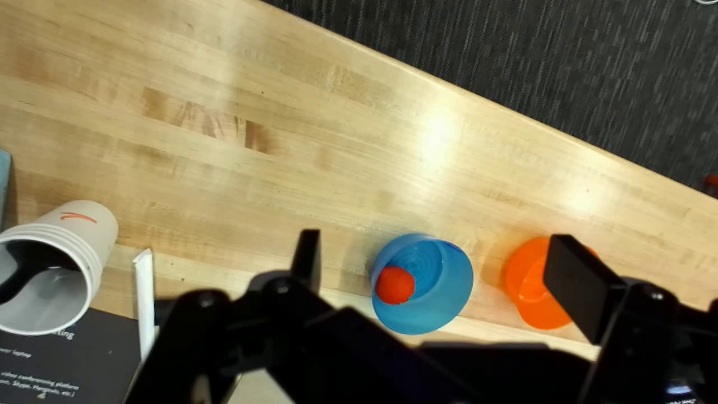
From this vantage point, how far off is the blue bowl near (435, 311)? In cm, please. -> 49.4 centimetres
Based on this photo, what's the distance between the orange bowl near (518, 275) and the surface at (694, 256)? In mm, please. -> 323 millimetres
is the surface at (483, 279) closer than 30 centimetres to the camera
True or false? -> false
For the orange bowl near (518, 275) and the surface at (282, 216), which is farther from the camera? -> the orange bowl near (518, 275)
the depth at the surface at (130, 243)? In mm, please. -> 409 millimetres
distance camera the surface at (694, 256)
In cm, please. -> 62.1 centimetres
